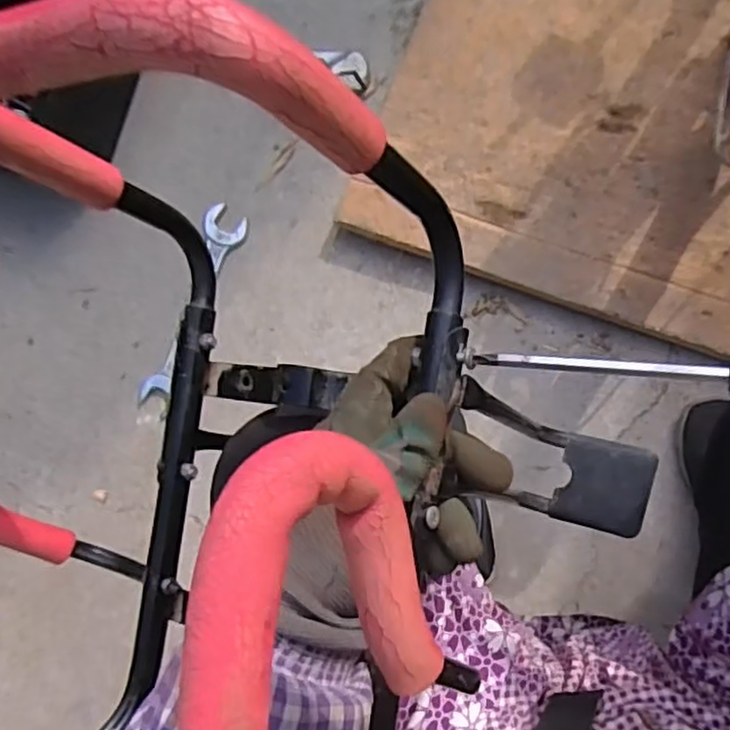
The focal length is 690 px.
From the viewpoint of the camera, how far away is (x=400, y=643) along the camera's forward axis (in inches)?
8.57

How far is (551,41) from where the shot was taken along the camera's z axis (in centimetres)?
94.8

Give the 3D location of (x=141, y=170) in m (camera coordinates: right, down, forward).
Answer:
(-0.289, -0.240, 1.015)

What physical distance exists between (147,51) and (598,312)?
0.696 metres

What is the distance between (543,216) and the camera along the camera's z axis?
89.0 cm

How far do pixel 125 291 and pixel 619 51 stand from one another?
0.708m

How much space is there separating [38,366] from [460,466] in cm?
83.0

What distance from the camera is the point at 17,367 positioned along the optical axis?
1.019m

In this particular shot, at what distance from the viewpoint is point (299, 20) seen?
107.1cm

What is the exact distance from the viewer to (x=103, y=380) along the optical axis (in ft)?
3.178

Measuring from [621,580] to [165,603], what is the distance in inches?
21.92

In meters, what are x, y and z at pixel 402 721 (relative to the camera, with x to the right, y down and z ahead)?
(0.022, 0.204, 0.357)

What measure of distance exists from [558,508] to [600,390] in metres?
0.376

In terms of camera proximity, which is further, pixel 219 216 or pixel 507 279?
pixel 219 216

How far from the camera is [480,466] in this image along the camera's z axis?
34.4cm

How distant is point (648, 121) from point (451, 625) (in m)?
0.738

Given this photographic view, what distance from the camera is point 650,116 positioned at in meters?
0.893

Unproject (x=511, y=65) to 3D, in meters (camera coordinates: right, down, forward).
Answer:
(0.196, -0.366, 0.948)

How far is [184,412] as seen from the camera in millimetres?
448
